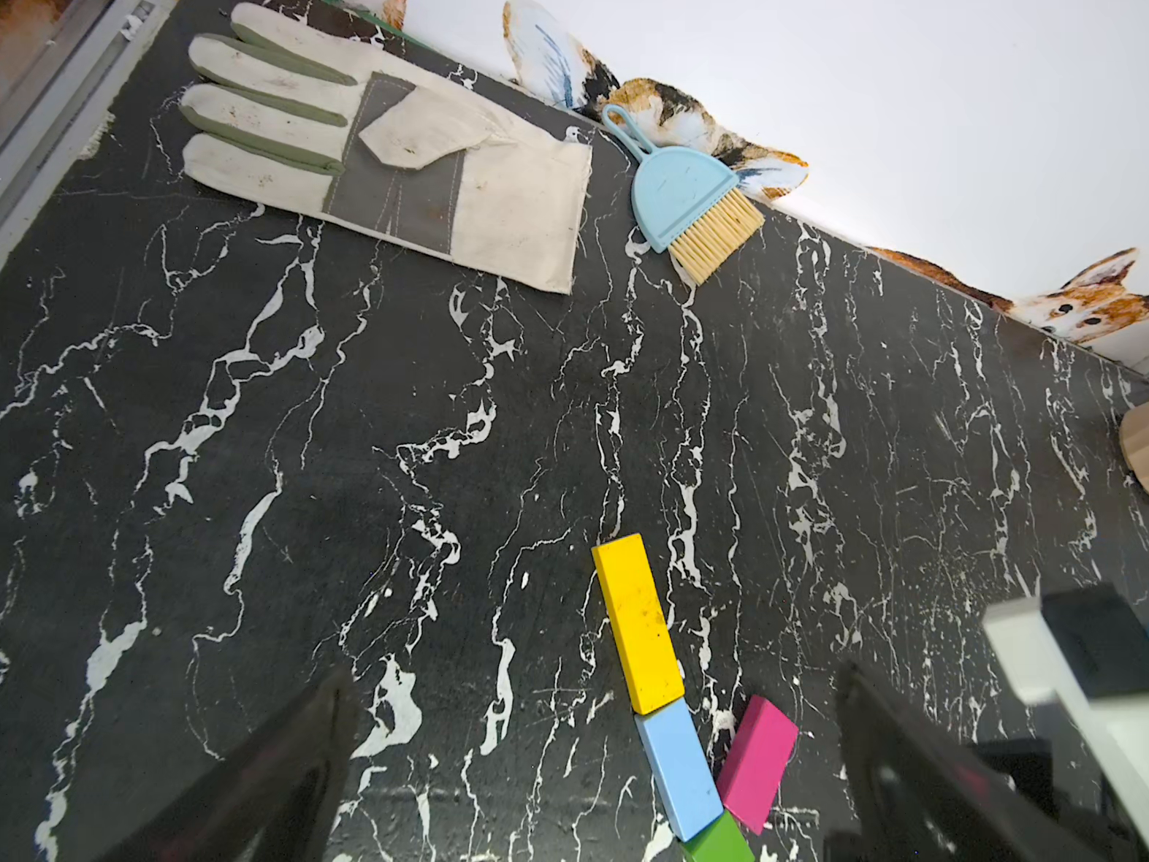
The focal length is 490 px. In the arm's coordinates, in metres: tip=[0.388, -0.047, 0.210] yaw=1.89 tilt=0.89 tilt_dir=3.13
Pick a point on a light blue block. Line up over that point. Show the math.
Light blue block: pixel (691, 799)
Spot straight below the gripper: (467, 638)
Gap right in the picture ≈ 0.126 m
Gap up in the picture ≈ -0.078 m
Picture right, in the arm's axes = (cos(yaw), sin(yaw)) = (cos(1.89), sin(1.89)) = (-0.314, 0.949)
Picture up, in the arm's axes = (-sin(yaw), cos(yaw)) = (-0.949, -0.314)
Move = gap right · picture right + gap up · picture up = 0.126 · (-0.314, 0.949) + (-0.078) · (-0.949, -0.314) = (0.034, 0.144) m
Goal = tip + move = (0.388, -0.047) + (0.034, 0.144) = (0.422, 0.097) m
Length of the move = √(0.034² + 0.144²) = 0.148 m
Already lined up (within 0.02 m)? 0.148 ≥ 0.02, so no
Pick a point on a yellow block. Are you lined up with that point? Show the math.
Yellow block: pixel (623, 567)
Spot straight below the gripper: (467, 638)
Gap right in the picture ≈ 0.087 m
Gap up in the picture ≈ 0.036 m
Picture right, in the arm's axes = (cos(yaw), sin(yaw)) = (cos(1.89), sin(1.89)) = (-0.314, 0.949)
Picture up, in the arm's axes = (-sin(yaw), cos(yaw)) = (-0.949, -0.314)
Move = gap right · picture right + gap up · picture up = 0.087 · (-0.314, 0.949) + 0.036 · (-0.949, -0.314) = (-0.061, 0.071) m
Goal = tip + move = (0.388, -0.047) + (-0.061, 0.071) = (0.327, 0.024) m
Length of the move = √((-0.061)² + 0.071²) = 0.094 m
Lined up (within 0.02 m)? 0.094 ≥ 0.02, so no
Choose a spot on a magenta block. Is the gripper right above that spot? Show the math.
Magenta block: pixel (749, 778)
Spot straight below the gripper: (467, 638)
Gap right in the picture ≈ 0.164 m
Gap up in the picture ≈ -0.073 m
Picture right, in the arm's axes = (cos(yaw), sin(yaw)) = (cos(1.89), sin(1.89)) = (-0.314, 0.949)
Picture up, in the arm's axes = (-sin(yaw), cos(yaw)) = (-0.949, -0.314)
Move = gap right · picture right + gap up · picture up = 0.164 · (-0.314, 0.949) + (-0.073) · (-0.949, -0.314) = (0.018, 0.179) m
Goal = tip + move = (0.388, -0.047) + (0.018, 0.179) = (0.406, 0.132) m
Length of the move = √(0.018² + 0.179²) = 0.180 m
Lined up (within 0.02 m)? 0.180 ≥ 0.02, so no
